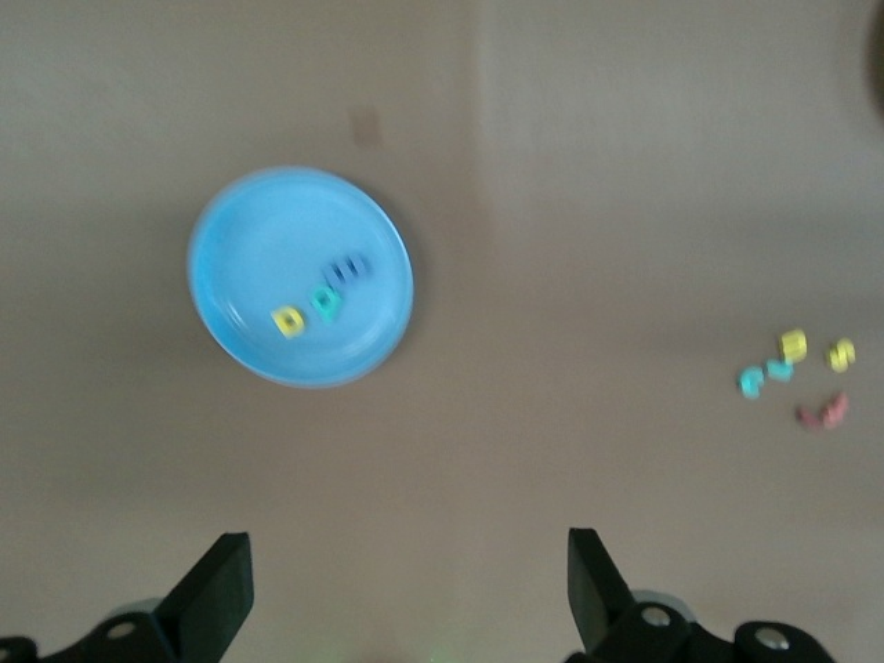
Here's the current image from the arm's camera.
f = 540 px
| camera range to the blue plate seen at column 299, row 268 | 0.498 m |
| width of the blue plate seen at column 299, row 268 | 0.203 m |
